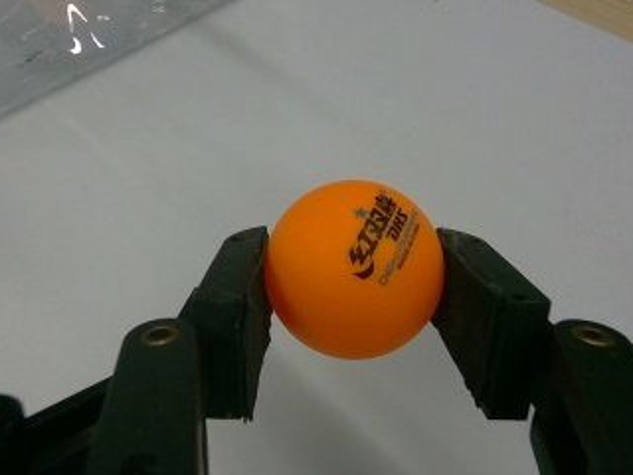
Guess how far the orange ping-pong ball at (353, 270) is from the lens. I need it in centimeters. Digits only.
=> 8
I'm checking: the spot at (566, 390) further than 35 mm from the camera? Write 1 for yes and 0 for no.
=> 1
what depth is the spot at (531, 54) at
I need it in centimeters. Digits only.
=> 26
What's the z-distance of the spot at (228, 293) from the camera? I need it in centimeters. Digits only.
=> 7
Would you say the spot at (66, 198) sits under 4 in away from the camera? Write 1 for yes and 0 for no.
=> 0
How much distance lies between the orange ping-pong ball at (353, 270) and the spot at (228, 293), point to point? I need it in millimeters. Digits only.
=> 23
